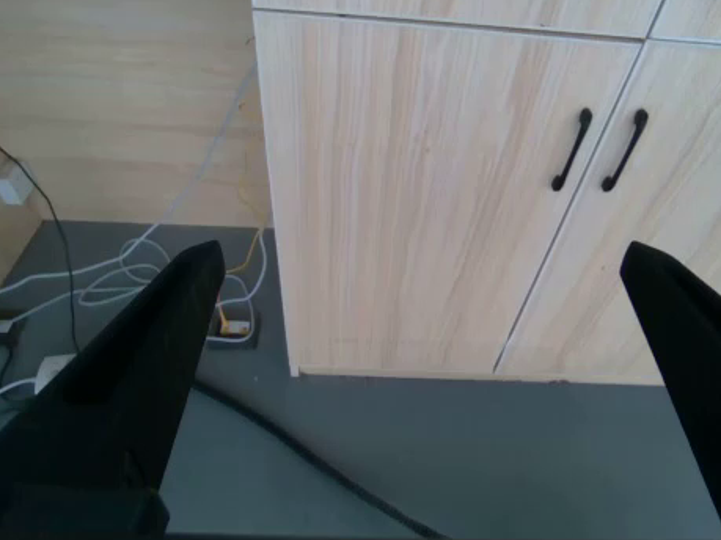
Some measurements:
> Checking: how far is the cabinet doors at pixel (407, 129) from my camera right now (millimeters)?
657 mm
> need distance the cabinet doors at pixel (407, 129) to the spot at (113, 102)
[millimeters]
828 mm
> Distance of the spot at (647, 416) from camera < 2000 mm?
Yes
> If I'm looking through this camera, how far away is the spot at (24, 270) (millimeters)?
1358 mm
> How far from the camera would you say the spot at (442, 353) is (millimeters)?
1053 mm
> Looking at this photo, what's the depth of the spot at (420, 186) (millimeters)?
724 mm
